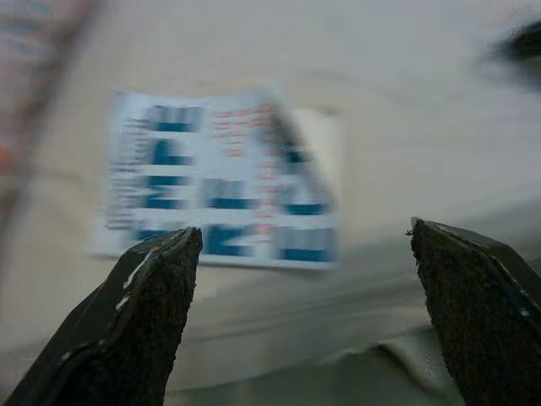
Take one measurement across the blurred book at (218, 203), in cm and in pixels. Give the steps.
Actual size ≈ 13.9 cm
Edge pixels: (215, 264), (224, 95)
Apparent size = √((224 − 215)² + (264 − 95)²) = 169 px
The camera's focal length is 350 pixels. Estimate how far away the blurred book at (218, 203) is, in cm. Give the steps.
Distance = focal length × actual size / apparent size = 350 × 13.9 / 169 = 28.8 cm
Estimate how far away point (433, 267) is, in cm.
9.4
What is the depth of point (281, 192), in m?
0.256
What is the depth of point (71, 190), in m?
0.319
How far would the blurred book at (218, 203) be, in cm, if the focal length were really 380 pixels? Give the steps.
Distance = focal length × actual size / apparent size = 380 × 13.9 / 169 = 31.3 cm
